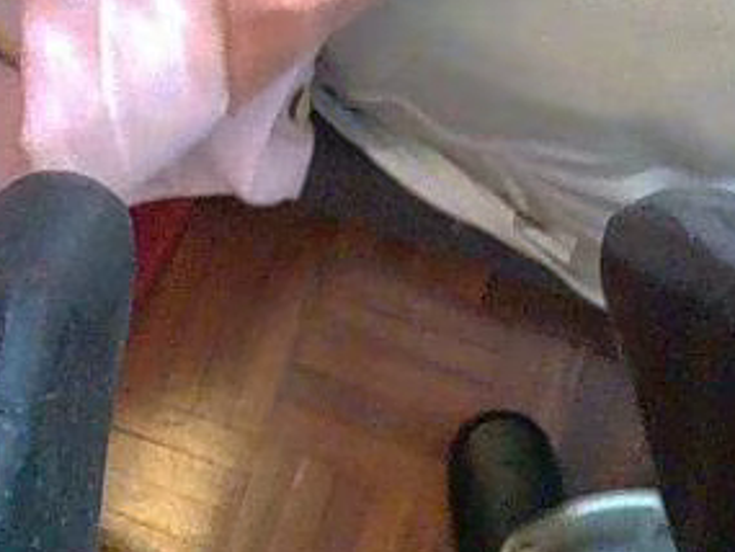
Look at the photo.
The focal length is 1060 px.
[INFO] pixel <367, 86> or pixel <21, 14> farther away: Pixel <367, 86>.
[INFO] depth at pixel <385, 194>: 475 mm.
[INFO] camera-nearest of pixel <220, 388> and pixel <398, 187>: Pixel <398, 187>.
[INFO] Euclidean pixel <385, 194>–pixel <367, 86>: 125 mm.
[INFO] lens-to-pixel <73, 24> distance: 215 mm.
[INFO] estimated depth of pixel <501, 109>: 316 mm.
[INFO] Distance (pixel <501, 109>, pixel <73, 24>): 144 mm.
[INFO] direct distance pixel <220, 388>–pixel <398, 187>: 259 mm.
